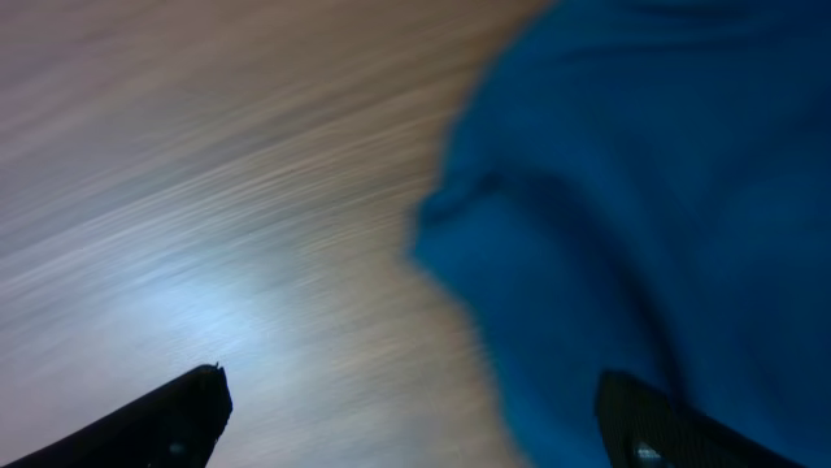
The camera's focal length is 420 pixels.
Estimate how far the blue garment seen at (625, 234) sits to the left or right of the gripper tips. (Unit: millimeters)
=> right 87 millimeters
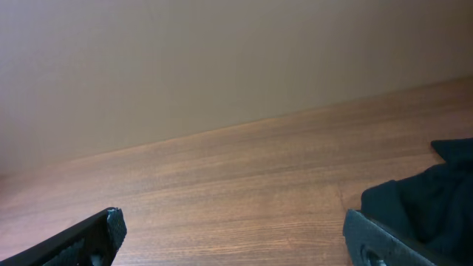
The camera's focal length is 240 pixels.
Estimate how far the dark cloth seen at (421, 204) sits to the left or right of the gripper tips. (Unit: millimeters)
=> right 207 millimeters
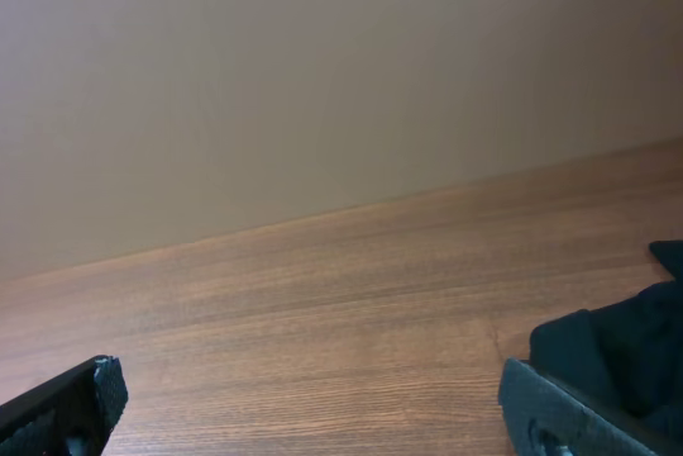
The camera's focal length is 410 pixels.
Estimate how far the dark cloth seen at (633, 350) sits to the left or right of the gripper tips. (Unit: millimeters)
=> right 207 millimeters
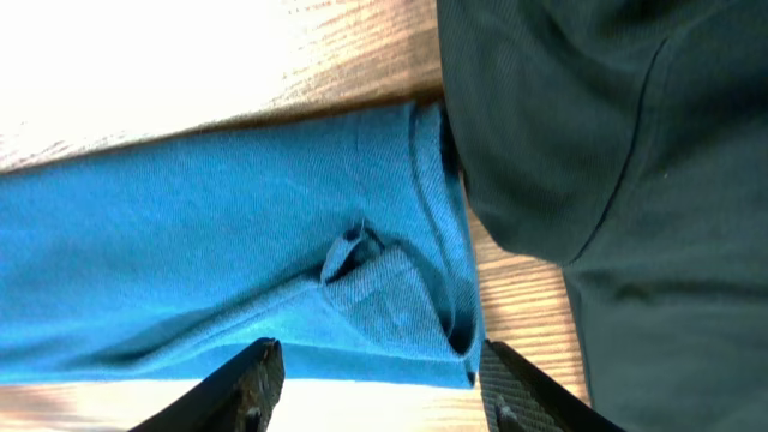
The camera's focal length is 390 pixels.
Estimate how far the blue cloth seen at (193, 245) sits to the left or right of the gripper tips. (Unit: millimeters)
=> left 90 millimeters
